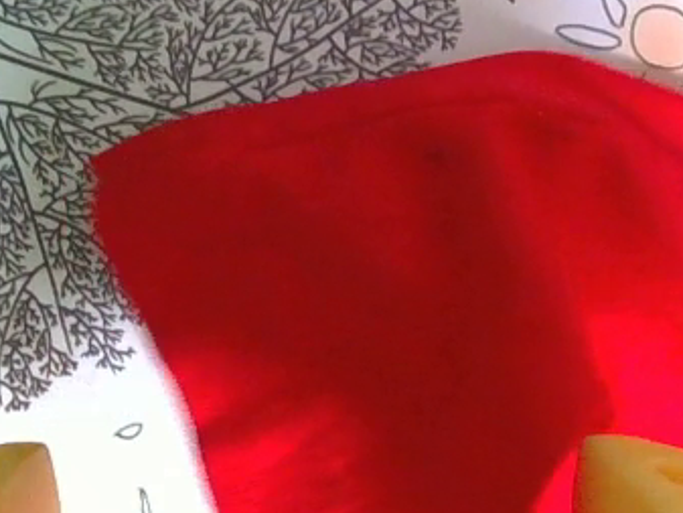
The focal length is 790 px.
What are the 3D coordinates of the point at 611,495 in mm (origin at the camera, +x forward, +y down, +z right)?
(88, 25, 29)

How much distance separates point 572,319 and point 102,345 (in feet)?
0.228

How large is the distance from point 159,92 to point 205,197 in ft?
0.054

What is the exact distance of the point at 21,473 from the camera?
0.281 feet

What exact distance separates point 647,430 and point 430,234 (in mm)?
47

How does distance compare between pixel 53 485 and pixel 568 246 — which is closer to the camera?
pixel 53 485

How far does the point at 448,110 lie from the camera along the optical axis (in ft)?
0.376

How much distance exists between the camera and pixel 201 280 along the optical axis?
113 mm

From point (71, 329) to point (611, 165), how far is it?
0.272 feet

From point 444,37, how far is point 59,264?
0.211 feet

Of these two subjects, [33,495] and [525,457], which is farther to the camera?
[525,457]

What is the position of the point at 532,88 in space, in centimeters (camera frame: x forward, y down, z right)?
(11.6, -2.5, 2.8)

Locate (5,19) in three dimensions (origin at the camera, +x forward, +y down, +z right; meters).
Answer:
(0.104, -0.033, -0.047)

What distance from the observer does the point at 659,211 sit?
122 millimetres

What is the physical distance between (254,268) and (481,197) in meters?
0.035

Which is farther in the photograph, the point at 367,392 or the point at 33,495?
the point at 367,392

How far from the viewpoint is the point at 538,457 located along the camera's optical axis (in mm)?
123

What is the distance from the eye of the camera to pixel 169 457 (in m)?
0.117

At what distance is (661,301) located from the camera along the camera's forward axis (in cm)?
12.4

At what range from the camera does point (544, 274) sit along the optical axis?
0.120 m

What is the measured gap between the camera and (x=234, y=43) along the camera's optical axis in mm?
110
